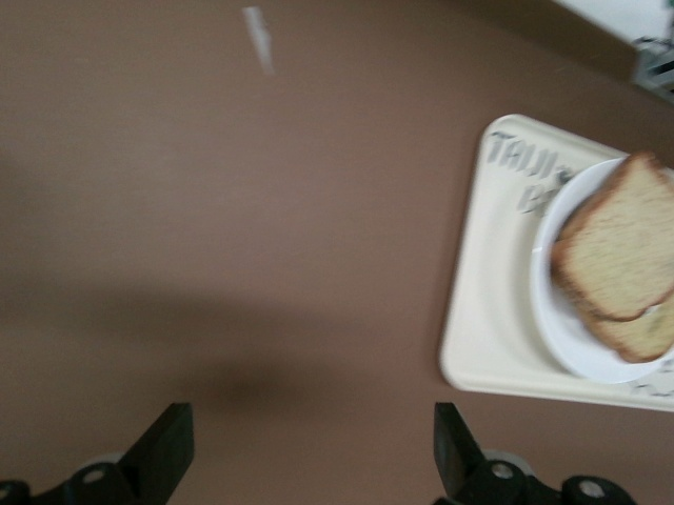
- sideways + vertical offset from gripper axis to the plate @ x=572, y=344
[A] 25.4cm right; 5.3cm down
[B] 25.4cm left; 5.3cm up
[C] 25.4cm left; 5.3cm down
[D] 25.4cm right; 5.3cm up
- [A] 25.4cm right; 5.3cm down
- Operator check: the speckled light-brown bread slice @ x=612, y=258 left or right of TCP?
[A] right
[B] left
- [A] right
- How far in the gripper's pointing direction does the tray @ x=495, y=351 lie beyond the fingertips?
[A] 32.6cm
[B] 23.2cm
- [B] 23.2cm
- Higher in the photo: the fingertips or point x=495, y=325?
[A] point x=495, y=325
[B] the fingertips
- [A] point x=495, y=325
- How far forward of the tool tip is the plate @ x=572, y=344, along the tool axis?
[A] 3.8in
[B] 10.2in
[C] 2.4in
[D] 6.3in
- [B] 10.2in
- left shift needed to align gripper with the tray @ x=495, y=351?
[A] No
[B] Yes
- [A] No
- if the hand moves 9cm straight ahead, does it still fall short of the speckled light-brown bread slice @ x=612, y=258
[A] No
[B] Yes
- [B] Yes
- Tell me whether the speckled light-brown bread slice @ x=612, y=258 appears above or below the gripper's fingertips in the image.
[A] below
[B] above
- [B] above
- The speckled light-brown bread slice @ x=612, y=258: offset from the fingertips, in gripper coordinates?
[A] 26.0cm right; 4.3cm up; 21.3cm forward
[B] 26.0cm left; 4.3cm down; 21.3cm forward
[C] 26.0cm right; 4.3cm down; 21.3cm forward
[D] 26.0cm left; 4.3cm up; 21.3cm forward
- [A] 26.0cm right; 4.3cm up; 21.3cm forward
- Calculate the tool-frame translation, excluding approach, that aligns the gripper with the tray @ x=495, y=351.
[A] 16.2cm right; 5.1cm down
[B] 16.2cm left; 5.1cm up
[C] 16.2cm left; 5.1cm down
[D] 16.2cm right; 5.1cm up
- [A] 16.2cm right; 5.1cm down
